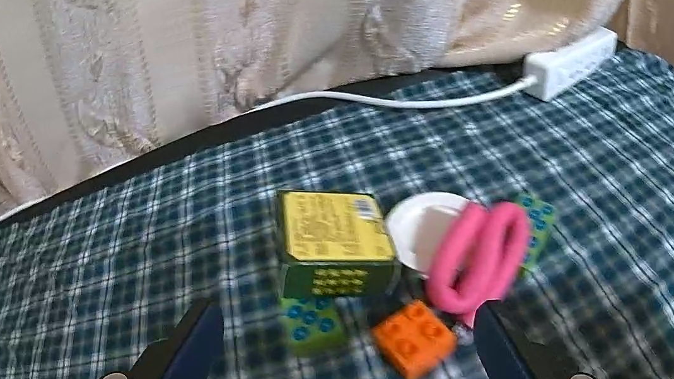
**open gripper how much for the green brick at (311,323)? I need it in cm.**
3.2 centimetres, roughly.

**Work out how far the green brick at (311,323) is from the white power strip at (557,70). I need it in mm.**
Approximately 336 millimetres.

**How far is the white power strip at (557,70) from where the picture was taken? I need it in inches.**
Roughly 13.5 inches.

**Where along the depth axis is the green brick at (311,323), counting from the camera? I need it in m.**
0.212 metres from the camera.

